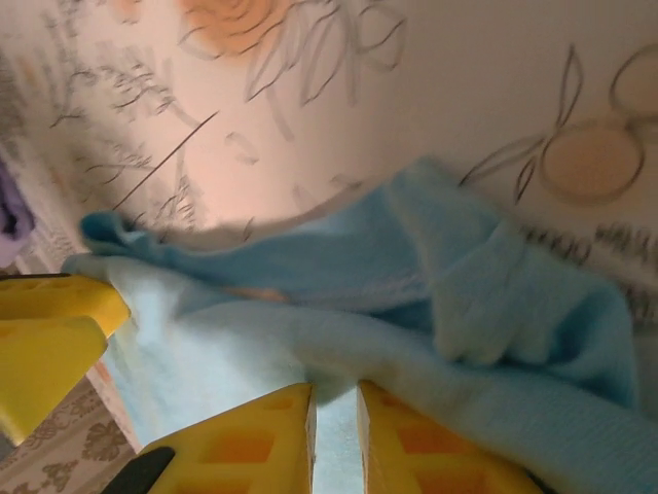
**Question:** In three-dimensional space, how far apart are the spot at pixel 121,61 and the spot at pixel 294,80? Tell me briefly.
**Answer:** The distance is about 0.072 metres.

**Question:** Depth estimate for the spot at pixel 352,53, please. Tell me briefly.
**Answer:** The depth is 0.068 metres.

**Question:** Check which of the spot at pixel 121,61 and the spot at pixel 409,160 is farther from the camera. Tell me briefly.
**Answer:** That would be the spot at pixel 121,61.

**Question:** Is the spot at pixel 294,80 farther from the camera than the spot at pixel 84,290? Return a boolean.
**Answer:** false

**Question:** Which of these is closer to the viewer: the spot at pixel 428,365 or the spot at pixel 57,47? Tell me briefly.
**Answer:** The spot at pixel 428,365 is closest.

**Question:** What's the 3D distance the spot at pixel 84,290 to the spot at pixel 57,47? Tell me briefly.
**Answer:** It comes to 0.096 metres.

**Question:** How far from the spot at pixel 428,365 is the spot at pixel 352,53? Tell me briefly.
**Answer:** 0.057 metres or so.

